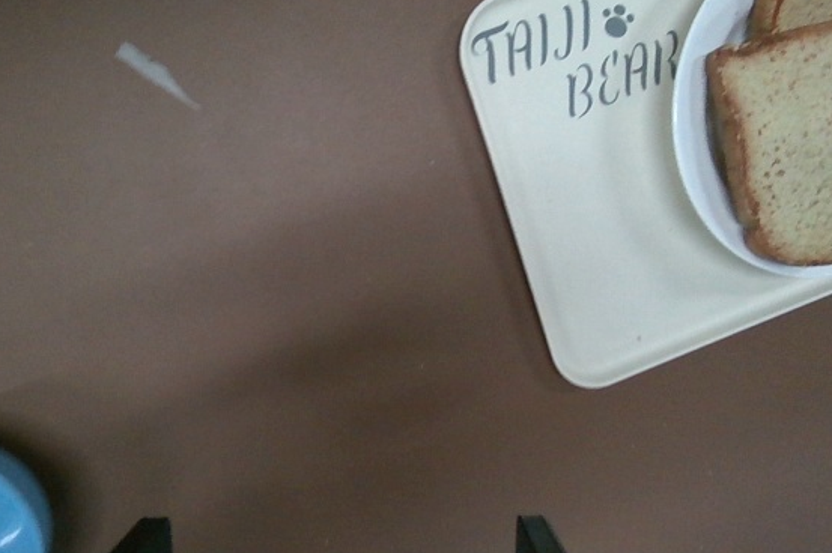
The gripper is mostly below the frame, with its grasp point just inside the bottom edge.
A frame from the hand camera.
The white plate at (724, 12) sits 15 inches from the gripper's fingertips.
